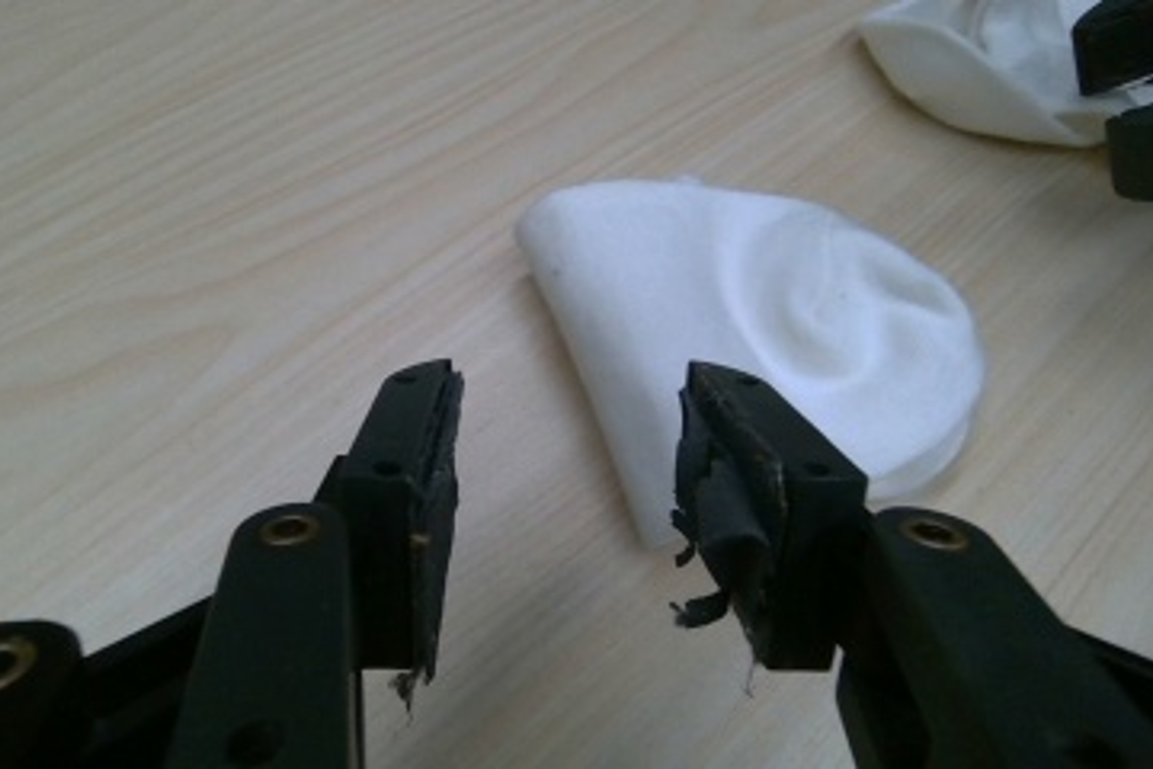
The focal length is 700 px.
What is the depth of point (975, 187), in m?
0.202
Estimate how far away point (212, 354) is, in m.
0.163
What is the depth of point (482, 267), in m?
0.179
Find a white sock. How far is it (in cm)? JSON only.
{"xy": [690, 270], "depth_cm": 15.4}
